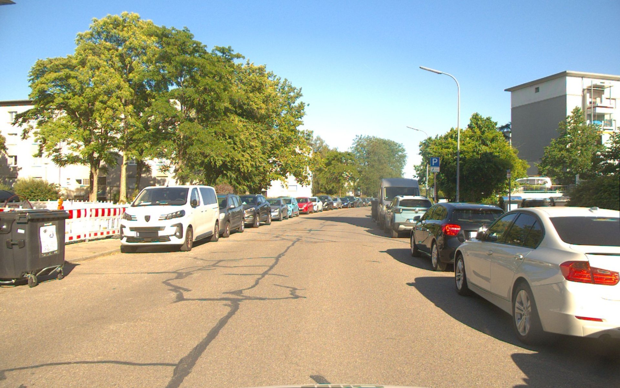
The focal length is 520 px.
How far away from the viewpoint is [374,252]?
14472 mm

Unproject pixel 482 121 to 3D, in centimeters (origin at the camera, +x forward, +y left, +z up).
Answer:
(3360, -1078, 424)

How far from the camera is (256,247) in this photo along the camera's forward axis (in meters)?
15.7

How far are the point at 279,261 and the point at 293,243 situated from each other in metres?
4.60

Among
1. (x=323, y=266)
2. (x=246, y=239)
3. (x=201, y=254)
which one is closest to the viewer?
(x=323, y=266)

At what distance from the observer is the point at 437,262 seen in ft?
37.2

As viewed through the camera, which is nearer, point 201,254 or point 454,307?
point 454,307

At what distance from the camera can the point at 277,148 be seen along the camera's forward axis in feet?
211

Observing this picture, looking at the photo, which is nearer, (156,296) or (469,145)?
(156,296)

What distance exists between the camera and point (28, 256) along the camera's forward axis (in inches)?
351

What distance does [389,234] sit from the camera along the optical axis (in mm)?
20900

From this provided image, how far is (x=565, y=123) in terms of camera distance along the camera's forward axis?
202 ft

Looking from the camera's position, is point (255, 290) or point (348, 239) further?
point (348, 239)

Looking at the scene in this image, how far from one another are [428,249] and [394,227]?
19.5 ft

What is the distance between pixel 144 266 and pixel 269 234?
9283 millimetres

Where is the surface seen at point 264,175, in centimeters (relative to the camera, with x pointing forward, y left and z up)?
(6667, 640, 191)

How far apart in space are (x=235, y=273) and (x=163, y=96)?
30864 mm

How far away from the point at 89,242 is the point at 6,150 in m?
52.4

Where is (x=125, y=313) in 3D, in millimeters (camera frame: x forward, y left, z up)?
(6910, 2518, -1542)

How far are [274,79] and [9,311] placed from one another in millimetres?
53567

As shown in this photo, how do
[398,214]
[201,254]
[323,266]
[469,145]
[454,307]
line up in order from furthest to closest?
1. [469,145]
2. [398,214]
3. [201,254]
4. [323,266]
5. [454,307]

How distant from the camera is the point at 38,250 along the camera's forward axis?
9.16 m

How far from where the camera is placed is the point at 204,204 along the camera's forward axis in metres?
16.7
